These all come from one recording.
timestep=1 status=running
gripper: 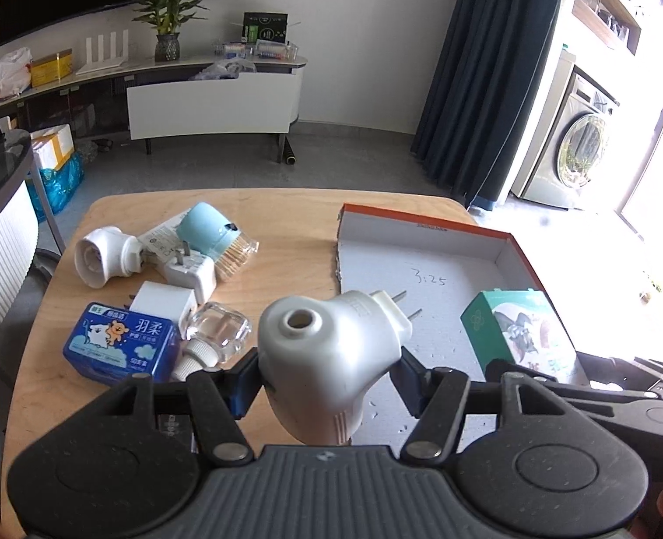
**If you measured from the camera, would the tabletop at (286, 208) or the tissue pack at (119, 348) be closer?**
tissue pack

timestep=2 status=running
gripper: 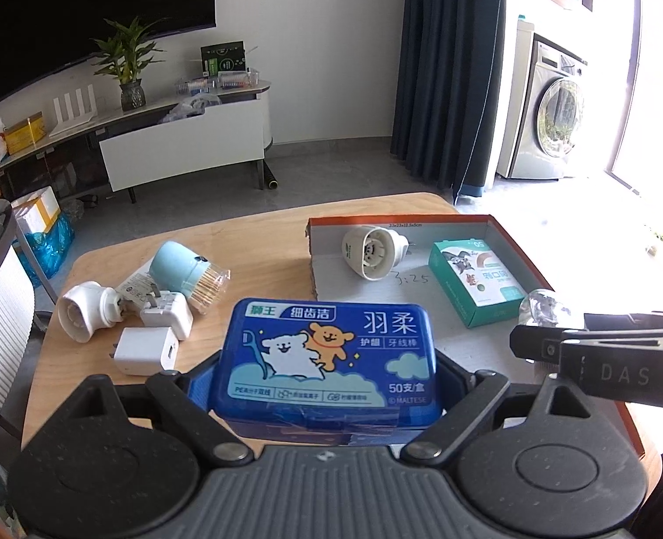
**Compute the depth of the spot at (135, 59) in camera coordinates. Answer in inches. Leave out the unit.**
35.2

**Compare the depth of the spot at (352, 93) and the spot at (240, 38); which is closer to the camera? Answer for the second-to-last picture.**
spot at (240, 38)

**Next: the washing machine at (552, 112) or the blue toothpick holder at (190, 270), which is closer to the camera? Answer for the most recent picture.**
blue toothpick holder

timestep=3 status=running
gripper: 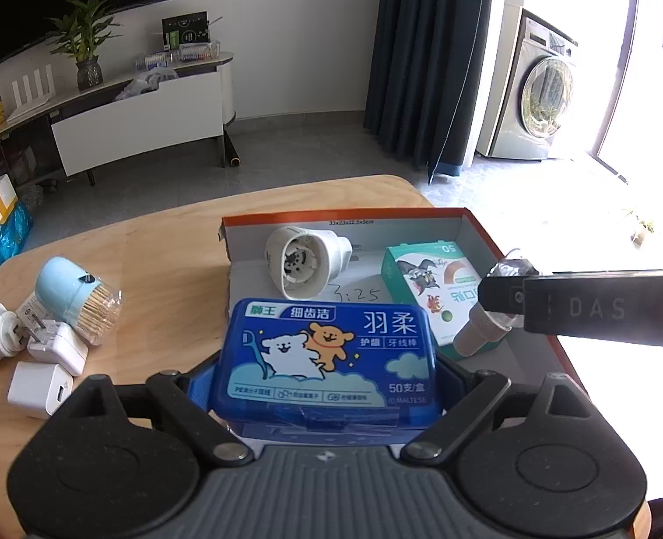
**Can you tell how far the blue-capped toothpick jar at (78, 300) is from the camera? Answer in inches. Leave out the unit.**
7.1

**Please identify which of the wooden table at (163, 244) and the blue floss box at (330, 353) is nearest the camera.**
blue floss box

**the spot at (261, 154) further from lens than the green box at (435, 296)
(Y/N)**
Y.

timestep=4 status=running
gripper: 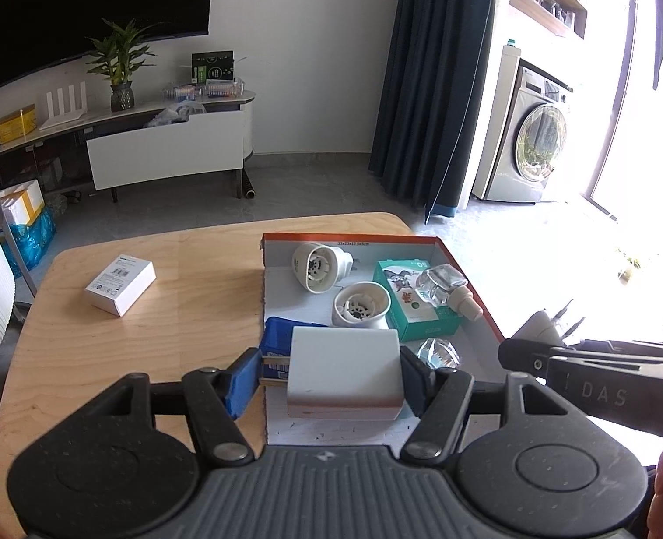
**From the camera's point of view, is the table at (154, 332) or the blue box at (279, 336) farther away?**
table

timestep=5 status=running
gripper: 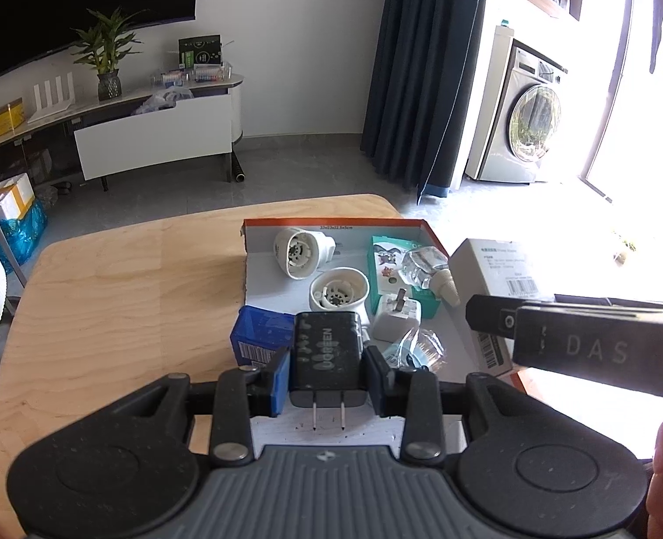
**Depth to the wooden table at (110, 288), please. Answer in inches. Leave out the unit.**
12.8

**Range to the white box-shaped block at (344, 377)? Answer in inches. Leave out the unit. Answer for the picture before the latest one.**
5.0

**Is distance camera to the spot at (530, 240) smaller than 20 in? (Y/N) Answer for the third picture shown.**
N.

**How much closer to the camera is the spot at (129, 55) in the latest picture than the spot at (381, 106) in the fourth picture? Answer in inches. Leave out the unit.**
19.5

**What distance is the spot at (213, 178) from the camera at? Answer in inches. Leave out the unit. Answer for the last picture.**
53.1

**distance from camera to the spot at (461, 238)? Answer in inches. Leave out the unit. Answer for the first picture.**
14.9

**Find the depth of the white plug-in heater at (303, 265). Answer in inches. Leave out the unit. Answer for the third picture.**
9.6

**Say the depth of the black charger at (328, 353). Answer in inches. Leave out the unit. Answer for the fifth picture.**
5.5

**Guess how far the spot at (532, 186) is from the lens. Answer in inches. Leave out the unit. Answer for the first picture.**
59.2

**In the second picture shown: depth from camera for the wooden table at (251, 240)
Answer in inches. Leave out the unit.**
15.7

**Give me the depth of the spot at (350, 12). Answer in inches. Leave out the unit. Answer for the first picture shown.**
45.7

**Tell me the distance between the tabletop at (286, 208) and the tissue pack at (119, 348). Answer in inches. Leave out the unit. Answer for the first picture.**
10.7

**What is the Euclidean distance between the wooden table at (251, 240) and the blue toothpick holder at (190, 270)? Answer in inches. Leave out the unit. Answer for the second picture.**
5.3

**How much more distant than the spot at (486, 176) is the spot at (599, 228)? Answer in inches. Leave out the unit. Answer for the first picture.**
22.8

